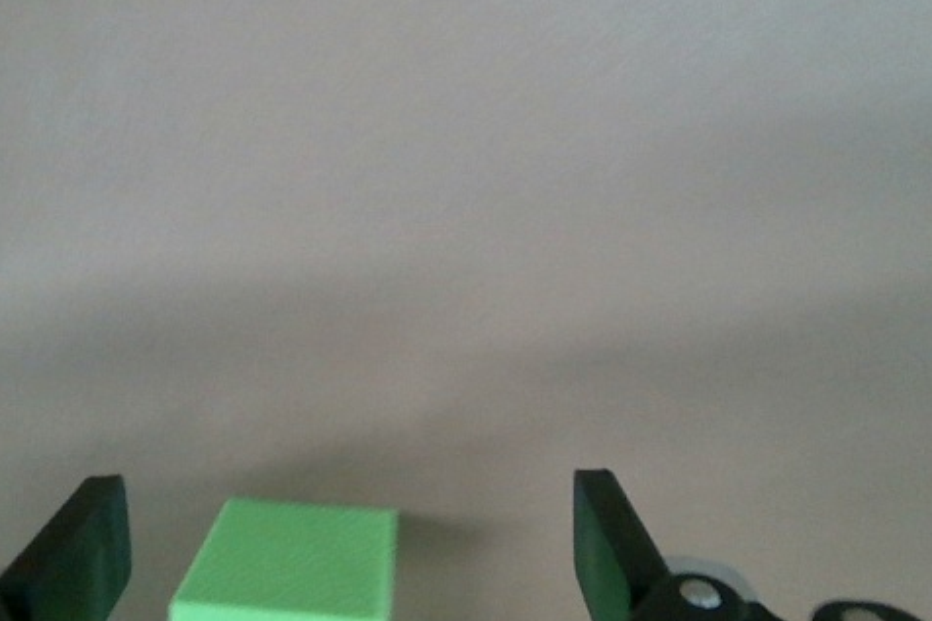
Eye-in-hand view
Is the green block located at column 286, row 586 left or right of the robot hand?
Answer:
left
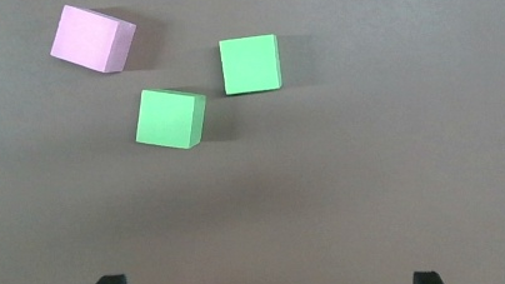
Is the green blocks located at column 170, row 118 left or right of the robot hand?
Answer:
left
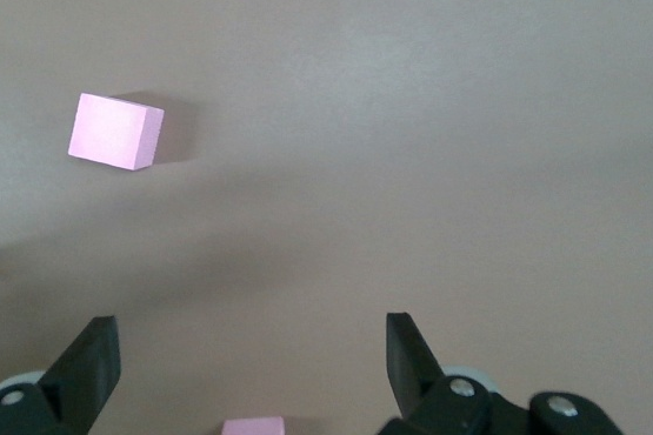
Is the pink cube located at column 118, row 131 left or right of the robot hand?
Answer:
left
